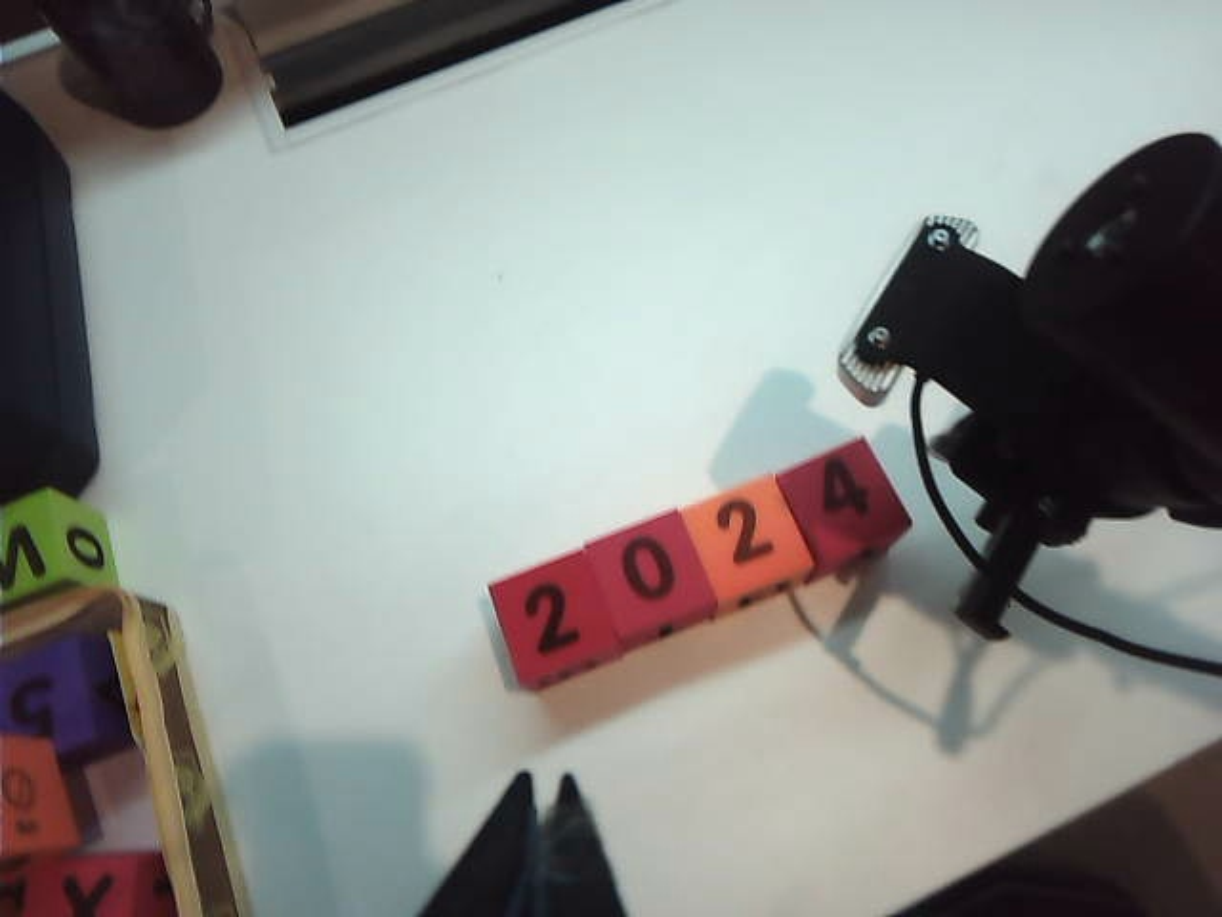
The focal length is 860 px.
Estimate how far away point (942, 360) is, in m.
0.322
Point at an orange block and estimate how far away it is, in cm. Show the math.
Position in the image: (753, 553)
Edges: (729, 492), (769, 591)
Apparent span = √((769 - 729)² + (591 - 492)²) = 107 px
True span ≈ 5.2 cm
Depth = focal length · true span / apparent span = 860 · 5.2 / 107 = 41.8 cm
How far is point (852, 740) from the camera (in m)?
0.438
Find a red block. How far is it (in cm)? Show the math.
Position in the image: (646, 564)
Edges: (632, 526), (672, 631)
Apparent span = √((672 - 632)² + (631 - 526)²) = 112 px
True span ≈ 5.5 cm
Depth = focal length · true span / apparent span = 860 · 5.5 / 112 = 42.2 cm
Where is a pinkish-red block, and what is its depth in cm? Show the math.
Position in the image: (846, 507)
Edges: (822, 455), (868, 554)
Apparent span = √((868 - 822)² + (554 - 455)²) = 109 px
True span ≈ 5.4 cm
Depth = focal length · true span / apparent span = 860 · 5.4 / 109 = 42.6 cm
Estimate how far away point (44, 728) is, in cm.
40.4
